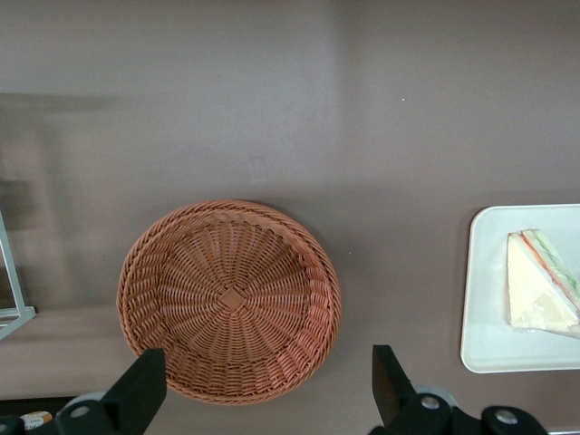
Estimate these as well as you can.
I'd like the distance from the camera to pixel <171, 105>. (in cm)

46.9 cm.

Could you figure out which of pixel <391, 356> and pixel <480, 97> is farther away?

Pixel <480, 97>.

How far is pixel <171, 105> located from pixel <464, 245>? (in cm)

45.9 cm.

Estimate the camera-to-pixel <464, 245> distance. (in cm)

51.6 cm.

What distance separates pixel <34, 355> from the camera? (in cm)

53.6 cm.

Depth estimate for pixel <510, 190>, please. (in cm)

50.2 cm.

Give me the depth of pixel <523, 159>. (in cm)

49.3 cm.

